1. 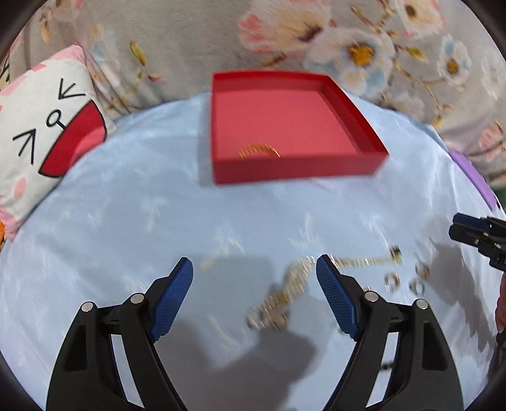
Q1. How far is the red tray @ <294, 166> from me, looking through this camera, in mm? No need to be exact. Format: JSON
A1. {"value_mm": 220}

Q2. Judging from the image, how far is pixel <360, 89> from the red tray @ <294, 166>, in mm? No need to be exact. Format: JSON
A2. {"value_mm": 345}

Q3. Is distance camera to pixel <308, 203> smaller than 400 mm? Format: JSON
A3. {"value": true}

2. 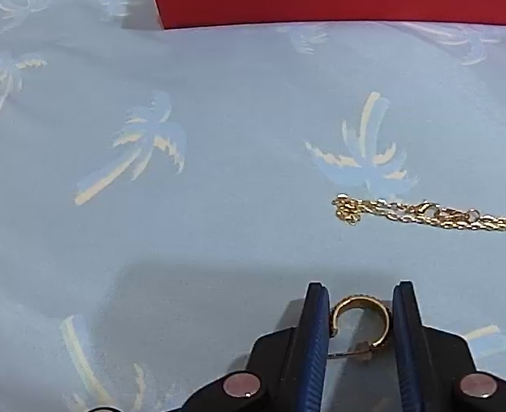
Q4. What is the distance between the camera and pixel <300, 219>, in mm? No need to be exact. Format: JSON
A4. {"value_mm": 150}

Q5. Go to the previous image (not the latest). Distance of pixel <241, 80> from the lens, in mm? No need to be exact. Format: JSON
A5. {"value_mm": 332}

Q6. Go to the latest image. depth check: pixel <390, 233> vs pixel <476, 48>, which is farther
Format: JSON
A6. {"value": "pixel <476, 48>"}

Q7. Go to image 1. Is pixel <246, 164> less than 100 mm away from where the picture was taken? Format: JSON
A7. {"value": false}

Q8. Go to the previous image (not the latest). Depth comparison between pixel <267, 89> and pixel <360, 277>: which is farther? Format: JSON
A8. {"value": "pixel <267, 89>"}

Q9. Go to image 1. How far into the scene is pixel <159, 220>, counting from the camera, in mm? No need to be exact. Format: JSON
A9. {"value_mm": 198}

